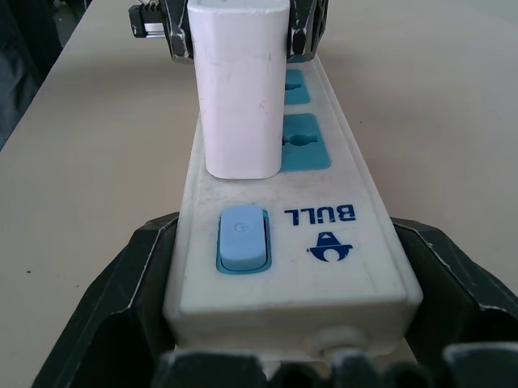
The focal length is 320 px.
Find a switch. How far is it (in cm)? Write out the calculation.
Location: (241, 248)
Opposite edges: (219, 239), (265, 236)
Apparent size = √((265 − 219)² + (239 − 236)²) = 46 px
Real size ≈ 1.1 cm
Depth = focal length × real size ÷ apparent size = 320 × 1.1 ÷ 46 = 7.7 cm
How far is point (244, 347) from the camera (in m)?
0.075
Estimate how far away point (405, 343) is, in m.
0.092
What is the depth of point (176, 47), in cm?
8.1
